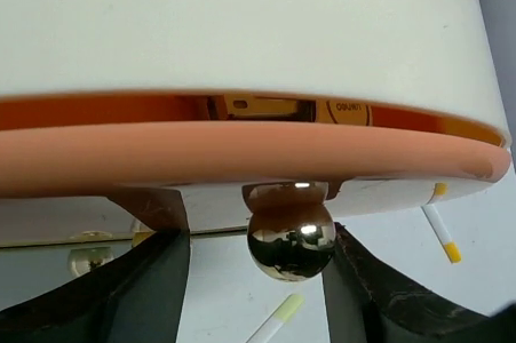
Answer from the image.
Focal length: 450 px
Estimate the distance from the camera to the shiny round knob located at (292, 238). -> 111 mm
